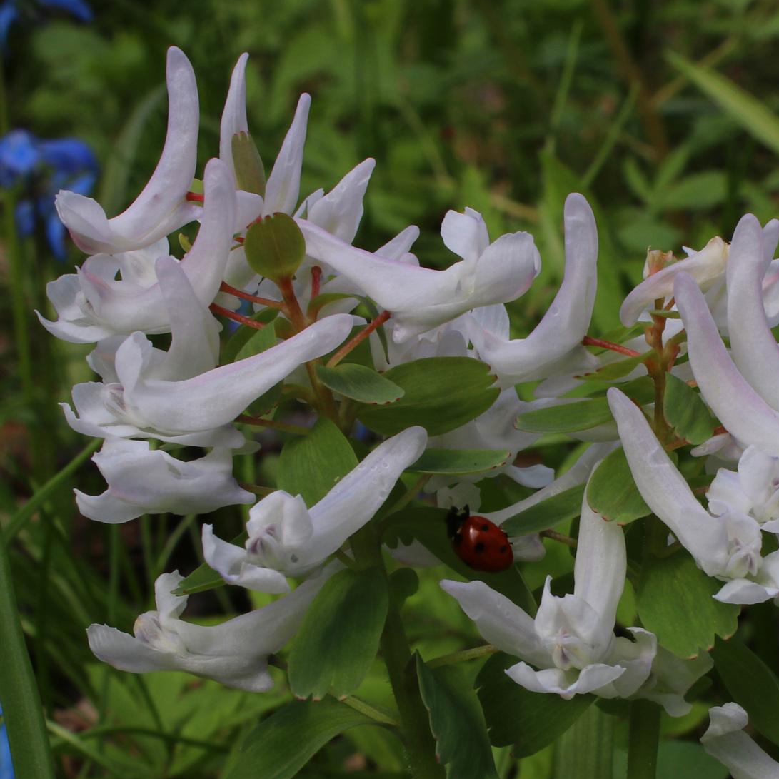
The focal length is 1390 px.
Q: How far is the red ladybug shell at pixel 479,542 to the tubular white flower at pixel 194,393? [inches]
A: about 1.0 in
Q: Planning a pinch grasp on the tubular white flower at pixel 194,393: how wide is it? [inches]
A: about 0.3 in
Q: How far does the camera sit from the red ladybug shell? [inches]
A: about 4.4 in
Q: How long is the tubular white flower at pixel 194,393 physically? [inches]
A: about 0.9 in
